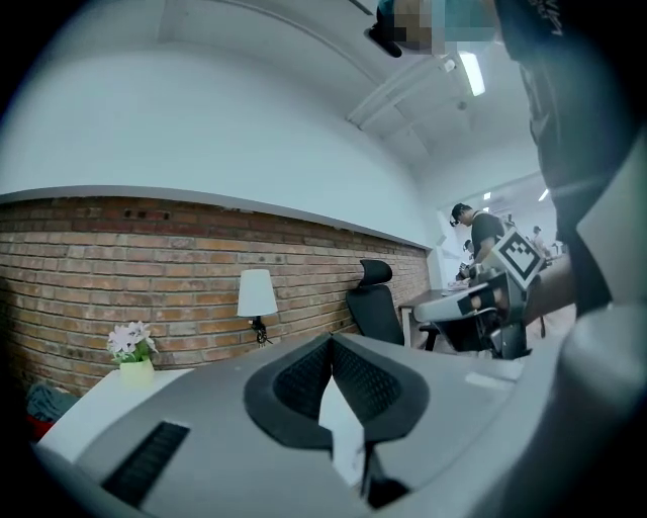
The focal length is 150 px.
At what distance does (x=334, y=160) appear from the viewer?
3.440ft

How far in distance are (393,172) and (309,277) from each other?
6.369 feet

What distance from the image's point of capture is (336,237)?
1077 millimetres

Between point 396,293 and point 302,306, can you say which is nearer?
point 302,306

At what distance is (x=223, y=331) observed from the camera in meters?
0.546

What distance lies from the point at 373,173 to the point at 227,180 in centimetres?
137.2

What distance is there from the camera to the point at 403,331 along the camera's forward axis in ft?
4.446

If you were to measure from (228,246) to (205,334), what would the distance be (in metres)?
0.398

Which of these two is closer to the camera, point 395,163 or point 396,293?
point 396,293

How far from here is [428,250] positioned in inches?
91.43

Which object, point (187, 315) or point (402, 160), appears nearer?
point (187, 315)

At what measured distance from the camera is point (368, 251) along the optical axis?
1.287 m

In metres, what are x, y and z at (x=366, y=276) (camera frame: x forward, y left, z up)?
(0.912, -0.248, -0.111)

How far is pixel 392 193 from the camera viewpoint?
5.271ft

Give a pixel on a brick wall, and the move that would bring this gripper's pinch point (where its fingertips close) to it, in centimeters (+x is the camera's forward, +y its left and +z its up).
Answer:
[183, 274], offset (38.4, 59.2, -1.3)

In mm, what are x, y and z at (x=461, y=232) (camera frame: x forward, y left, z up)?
(3014, -3336, 649)

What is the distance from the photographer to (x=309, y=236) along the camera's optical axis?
93.5cm

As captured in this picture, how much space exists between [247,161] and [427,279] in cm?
264.7
